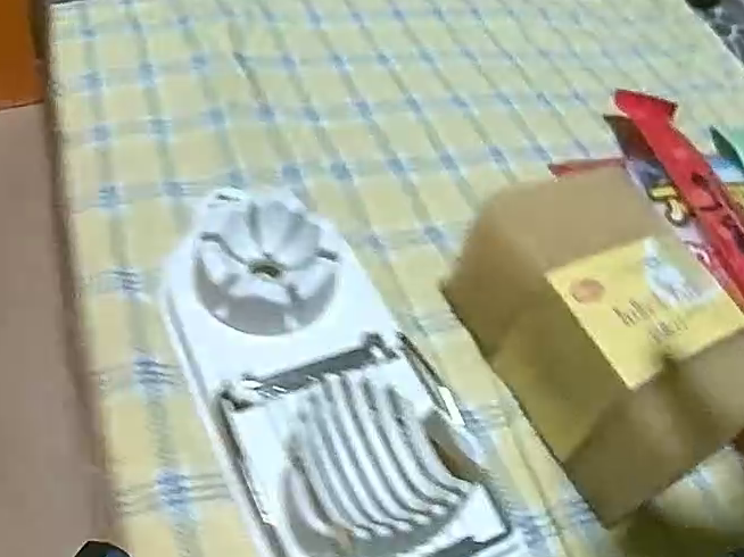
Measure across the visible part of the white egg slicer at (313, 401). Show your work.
Actual size: about 8.2 cm
Opposite edges: (216, 447), (420, 352)
Apparent size = sqrt((420 - 216)^2 + (447 - 352)^2) = 225 px
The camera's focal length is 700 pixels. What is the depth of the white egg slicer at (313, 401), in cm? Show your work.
Depth = focal length * actual size / apparent size = 700 * 8.2 / 225 = 25.5 cm
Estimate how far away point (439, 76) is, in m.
0.393
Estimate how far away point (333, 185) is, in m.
0.319
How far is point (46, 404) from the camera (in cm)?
22.5
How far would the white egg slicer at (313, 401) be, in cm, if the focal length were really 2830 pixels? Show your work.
Depth = focal length * actual size / apparent size = 2830 * 8.2 / 225 = 103.1 cm
